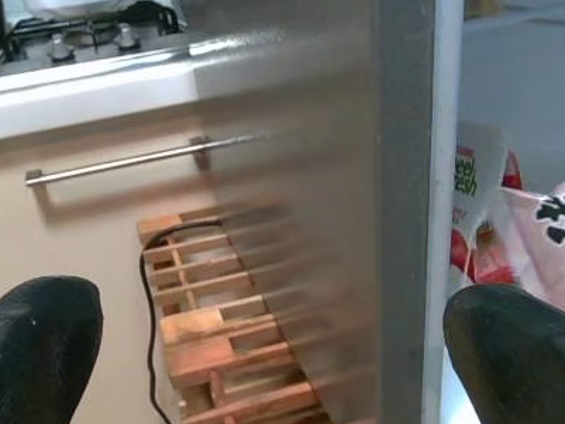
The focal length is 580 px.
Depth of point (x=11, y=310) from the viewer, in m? 0.075 m
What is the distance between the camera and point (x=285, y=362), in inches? 16.1 in
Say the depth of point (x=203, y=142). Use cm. 63.5 cm
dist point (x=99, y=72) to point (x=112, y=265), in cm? 22.4 cm
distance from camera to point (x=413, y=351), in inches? 10.2 in
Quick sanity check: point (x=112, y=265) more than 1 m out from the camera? no
